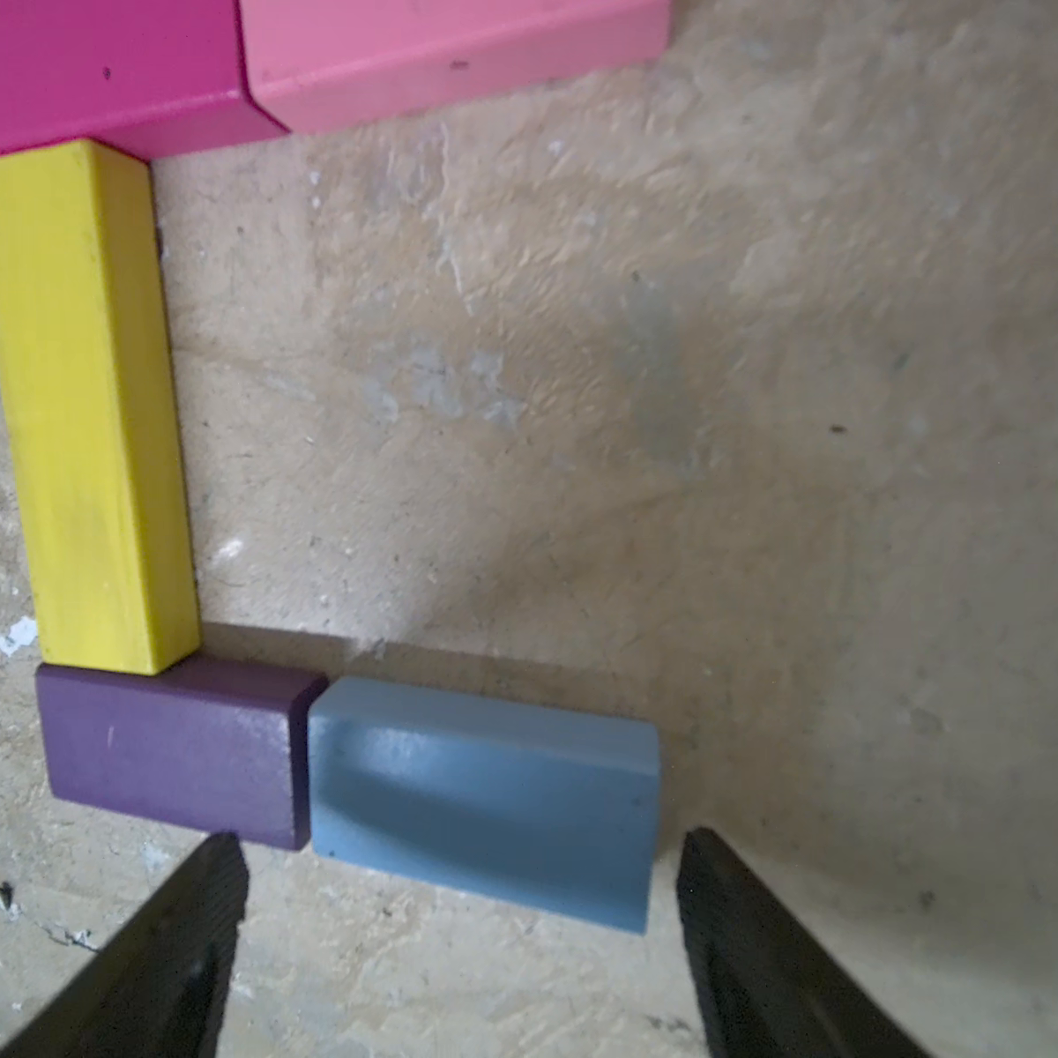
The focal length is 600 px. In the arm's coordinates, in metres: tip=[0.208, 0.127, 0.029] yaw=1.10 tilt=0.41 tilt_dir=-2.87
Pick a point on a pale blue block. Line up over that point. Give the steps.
Pale blue block: at (480, 795)
Where the gripper would land: (471, 834)
Offset right in the picture: about 0.002 m
Offset up in the picture: about 0.007 m
Picture right, in the arm's axes = (cos(yaw), sin(yaw)) = (cos(1.10), sin(1.10)) = (0.454, 0.891)
Picture up, in the arm's axes = (-sin(yaw), cos(yaw)) = (-0.891, 0.454)
Move = offset right * picture right + offset up * picture up = 0.002 * (0.454, 0.891) + 0.007 * (-0.891, 0.454) = (-0.005, 0.005) m
Goal = tip + move = (0.208, 0.127) + (-0.005, 0.005) = (0.203, 0.132) m
Distance to move = sqrt((-0.005)^2 + 0.005^2) = 0.007 m
Lined up before moving (within 0.02 m)? 0.007 < 0.02, so yes
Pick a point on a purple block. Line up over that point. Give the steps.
Purple block: at (180, 747)
Where the gripper would land: (471, 834)
Offset right in the picture: about -0.058 m
Offset up in the picture: about 0.006 m
Picture right, in the arm's axes = (cos(yaw), sin(yaw)) = (cos(1.10), sin(1.10)) = (0.454, 0.891)
Picture up, in the arm's axes = (-sin(yaw), cos(yaw)) = (-0.891, 0.454)
Move = offset right * picture right + offset up * picture up = -0.058 * (0.454, 0.891) + 0.006 * (-0.891, 0.454) = (-0.032, -0.049) m
Goal = tip + move = (0.208, 0.127) + (-0.032, -0.049) = (0.176, 0.078) m
Distance to move = sqrt((-0.032)^2 + (-0.049)^2) = 0.059 m
Lined up before moving (within 0.02 m)? 0.059 >= 0.02, so no
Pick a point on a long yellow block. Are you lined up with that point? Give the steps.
Long yellow block: at (63, 204)
Where the gripper would land: (471, 834)
Offset right in the picture: about -0.073 m
Offset up in the picture: about 0.099 m
Picture right, in the arm's axes = (cos(yaw), sin(yaw)) = (cos(1.10), sin(1.10)) = (0.454, 0.891)
Picture up, in the arm's axes = (-sin(yaw), cos(yaw)) = (-0.891, 0.454)
Move = offset right * picture right + offset up * picture up = -0.073 * (0.454, 0.891) + 0.099 * (-0.891, 0.454) = (-0.121, -0.020) m
Goal = tip + move = (0.208, 0.127) + (-0.121, -0.020) = (0.087, 0.107) m
Distance to move = sqrt((-0.121)^2 + (-0.020)^2) = 0.123 m
Lined up (within 0.02 m)? 0.123 >= 0.02, so no
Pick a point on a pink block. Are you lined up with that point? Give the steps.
Pink block: at (127, 75)
Where the gripper would land: (471, 834)
Offset right in the picture: about -0.056 m
Offset up in the picture: about 0.115 m
Picture right, in the arm's axes = (cos(yaw), sin(yaw)) = (cos(1.10), sin(1.10)) = (0.454, 0.891)
Picture up, in the arm's axes = (-sin(yaw), cos(yaw)) = (-0.891, 0.454)
Move = offset right * picture right + offset up * picture up = -0.056 * (0.454, 0.891) + 0.115 * (-0.891, 0.454) = (-0.128, 0.002) m
Goal = tip + move = (0.208, 0.127) + (-0.128, 0.002) = (0.080, 0.129) m
Distance to move = sqrt((-0.128)^2 + 0.002^2) = 0.128 m
Lined up (within 0.02 m)? 0.128 >= 0.02, so no
